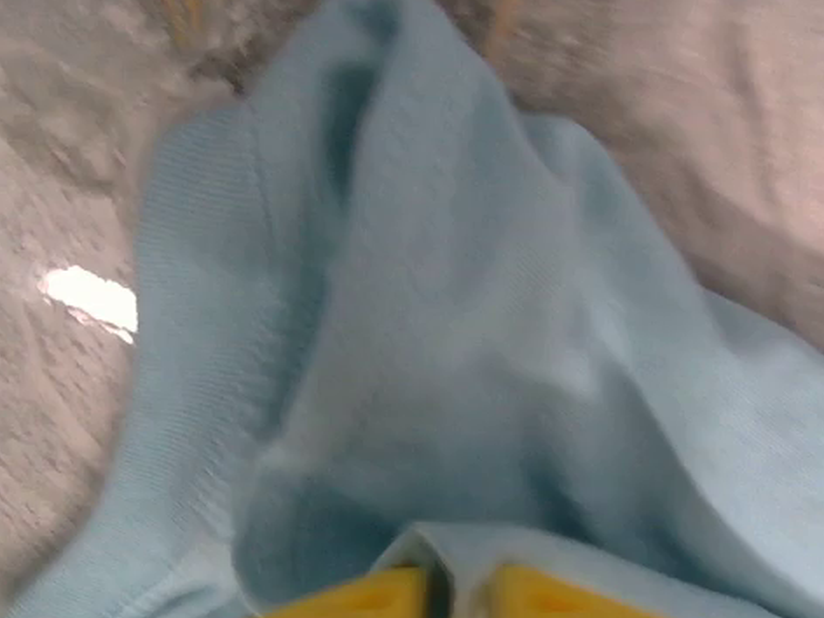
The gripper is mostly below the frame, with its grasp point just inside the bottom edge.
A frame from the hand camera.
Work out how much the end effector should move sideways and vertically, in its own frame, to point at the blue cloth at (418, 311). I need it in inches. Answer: left 0.3, then up 1.2
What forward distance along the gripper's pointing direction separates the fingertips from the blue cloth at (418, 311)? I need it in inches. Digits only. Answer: 1.2
